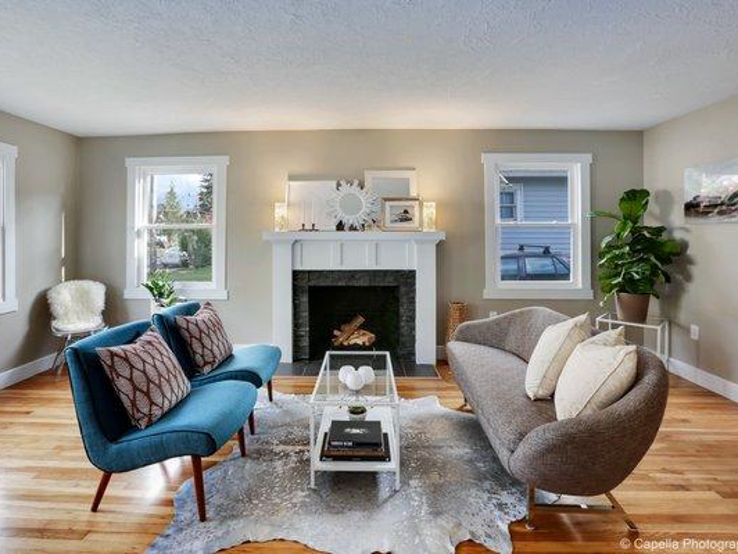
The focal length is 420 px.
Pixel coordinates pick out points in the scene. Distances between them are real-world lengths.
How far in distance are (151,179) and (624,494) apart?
4.91 metres

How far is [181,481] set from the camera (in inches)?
87.3

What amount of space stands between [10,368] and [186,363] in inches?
90.1

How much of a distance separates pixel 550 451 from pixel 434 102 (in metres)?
2.85

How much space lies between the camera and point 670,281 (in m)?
4.15

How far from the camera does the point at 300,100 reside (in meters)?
3.48

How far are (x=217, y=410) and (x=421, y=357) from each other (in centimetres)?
268

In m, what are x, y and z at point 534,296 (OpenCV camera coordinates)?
(1.74, 0.20, 4.55)

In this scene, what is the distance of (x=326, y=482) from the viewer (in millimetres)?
2175

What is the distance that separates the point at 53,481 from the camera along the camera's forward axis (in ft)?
7.21

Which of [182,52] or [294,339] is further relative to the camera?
[294,339]

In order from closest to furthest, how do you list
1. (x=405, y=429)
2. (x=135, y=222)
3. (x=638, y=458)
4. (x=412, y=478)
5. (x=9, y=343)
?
(x=638, y=458) → (x=412, y=478) → (x=405, y=429) → (x=9, y=343) → (x=135, y=222)

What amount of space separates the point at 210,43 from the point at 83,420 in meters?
2.15

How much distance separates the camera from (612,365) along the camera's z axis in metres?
1.84

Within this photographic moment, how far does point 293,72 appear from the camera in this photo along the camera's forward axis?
2.93 metres

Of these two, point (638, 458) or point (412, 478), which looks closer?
point (638, 458)

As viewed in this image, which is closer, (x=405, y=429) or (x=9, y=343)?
(x=405, y=429)

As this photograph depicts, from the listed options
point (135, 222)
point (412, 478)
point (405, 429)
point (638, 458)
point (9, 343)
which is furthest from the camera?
point (135, 222)

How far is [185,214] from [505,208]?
3488 millimetres

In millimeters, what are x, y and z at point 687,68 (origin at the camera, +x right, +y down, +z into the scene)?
(2151, -1410, 2964)

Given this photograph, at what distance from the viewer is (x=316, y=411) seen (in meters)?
2.94

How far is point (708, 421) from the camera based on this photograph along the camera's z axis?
3.11m

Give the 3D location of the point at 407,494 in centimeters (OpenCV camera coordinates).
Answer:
(18, 107, 209)
